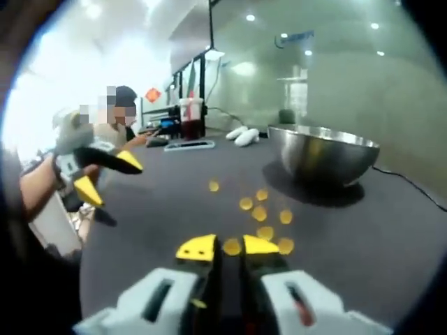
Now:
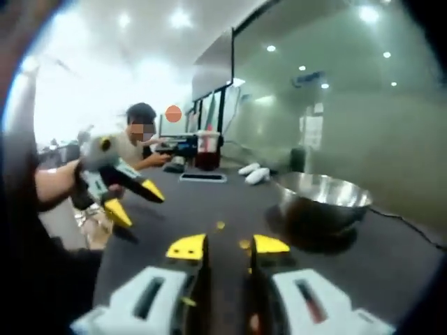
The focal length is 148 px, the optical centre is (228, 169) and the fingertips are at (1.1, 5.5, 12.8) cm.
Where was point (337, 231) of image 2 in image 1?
[346, 180]
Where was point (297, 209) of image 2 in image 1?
[301, 152]
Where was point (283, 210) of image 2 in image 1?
[286, 156]
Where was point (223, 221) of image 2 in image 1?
[216, 182]
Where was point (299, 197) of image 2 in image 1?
[304, 136]
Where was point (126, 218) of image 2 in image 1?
[96, 195]
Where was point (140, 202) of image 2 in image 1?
[122, 182]
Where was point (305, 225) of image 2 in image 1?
[311, 173]
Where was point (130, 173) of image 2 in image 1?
[105, 147]
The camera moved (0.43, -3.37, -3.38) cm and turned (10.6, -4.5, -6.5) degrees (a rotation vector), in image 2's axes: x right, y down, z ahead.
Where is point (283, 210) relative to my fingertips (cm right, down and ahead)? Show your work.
Same point in image 1: (286, 156)
Lens distortion: too large to triangulate
Depth by eye: about 21.6 cm
Right of the camera: about 8.7 cm
Down from the camera: about 6.6 cm
Offset = (right, down, depth) - fingertips = (8.7, 6.6, 21.6) - (1.1, 5.5, 12.8) = (7.6, 1.1, 8.8) cm
Between the fingers? no
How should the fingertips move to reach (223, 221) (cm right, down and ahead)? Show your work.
Same point in image 1: (216, 182)
Lens distortion: too large to triangulate
Depth by eye: about 26.5 cm
Right of the camera: about -1.0 cm
Down from the camera: about 9.9 cm
Offset = (right, down, depth) - fingertips = (-1.0, 9.9, 26.5) - (1.1, 5.5, 12.8) = (-2.1, 4.4, 13.7) cm
Between the fingers? no
